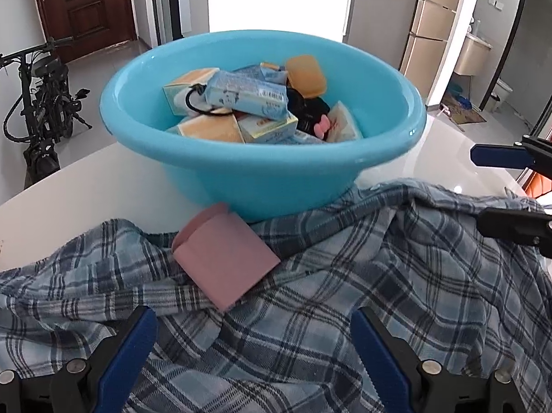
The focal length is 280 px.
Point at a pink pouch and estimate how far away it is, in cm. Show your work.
Location: (225, 257)
Endpoints: (190, 221), (251, 287)
Size in the image = √((251 - 190)² + (287 - 221)²) = 90 px
Physical size ≈ 6.4 cm
Distance = focal length × physical size / size in the image = 280 × 6.4 / 90 = 19.9 cm
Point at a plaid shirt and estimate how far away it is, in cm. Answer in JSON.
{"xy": [253, 408], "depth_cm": 14.7}
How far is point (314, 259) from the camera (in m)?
0.215
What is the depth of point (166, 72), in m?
0.281
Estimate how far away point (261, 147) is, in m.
0.144
